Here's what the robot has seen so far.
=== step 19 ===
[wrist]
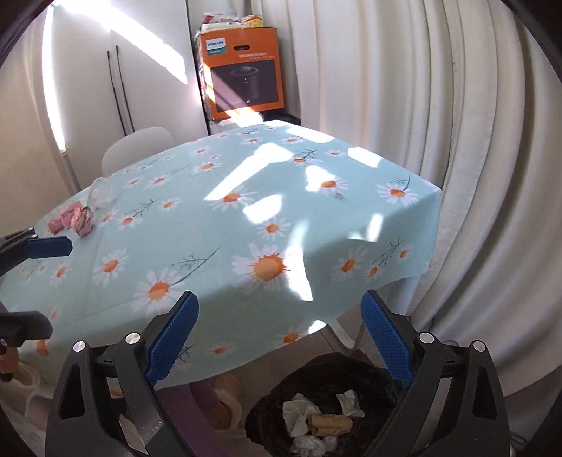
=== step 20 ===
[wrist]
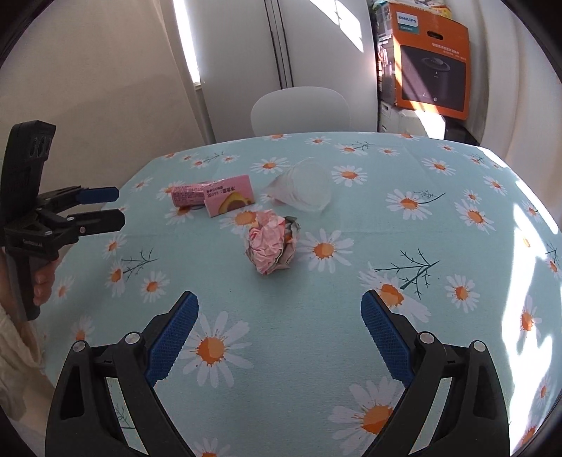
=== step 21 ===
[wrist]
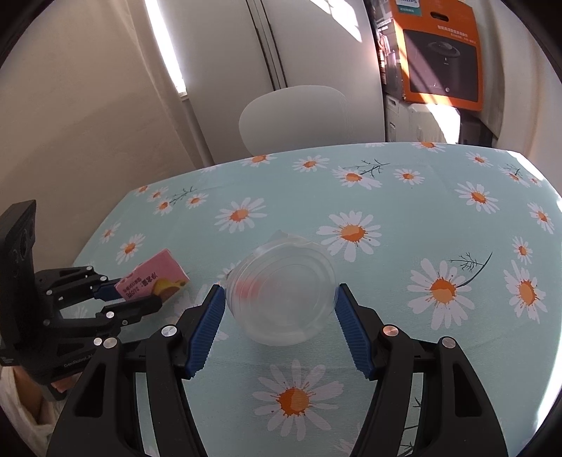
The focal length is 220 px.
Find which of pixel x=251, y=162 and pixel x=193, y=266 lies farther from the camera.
Farther: pixel x=251, y=162
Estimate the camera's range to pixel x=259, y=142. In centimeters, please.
Looks like 70.5 centimetres.
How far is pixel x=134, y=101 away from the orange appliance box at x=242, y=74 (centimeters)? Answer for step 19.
Just about 67.4 centimetres.
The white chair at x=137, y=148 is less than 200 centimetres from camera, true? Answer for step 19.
Yes
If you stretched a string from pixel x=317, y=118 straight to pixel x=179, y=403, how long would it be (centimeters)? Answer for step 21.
About 74.4 centimetres.
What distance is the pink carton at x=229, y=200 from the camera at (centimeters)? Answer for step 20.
I'd estimate 26.3 centimetres.
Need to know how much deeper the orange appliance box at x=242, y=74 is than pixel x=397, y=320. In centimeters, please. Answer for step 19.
About 83.2 centimetres further away.
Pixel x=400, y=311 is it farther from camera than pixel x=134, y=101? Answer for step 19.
No
